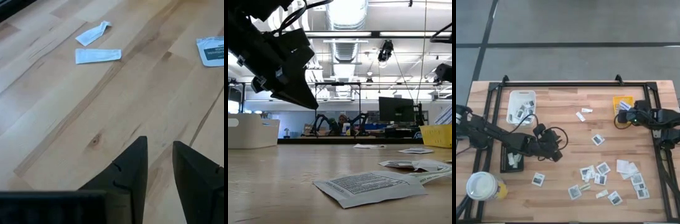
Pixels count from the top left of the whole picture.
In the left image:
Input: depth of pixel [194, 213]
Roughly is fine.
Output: about 0.07 meters
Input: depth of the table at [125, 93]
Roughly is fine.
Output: about 0.23 meters
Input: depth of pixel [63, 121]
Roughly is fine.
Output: about 0.22 meters
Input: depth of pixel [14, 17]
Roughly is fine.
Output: about 0.36 meters
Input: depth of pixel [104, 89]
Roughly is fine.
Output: about 0.24 meters
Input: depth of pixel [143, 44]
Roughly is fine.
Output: about 0.28 meters
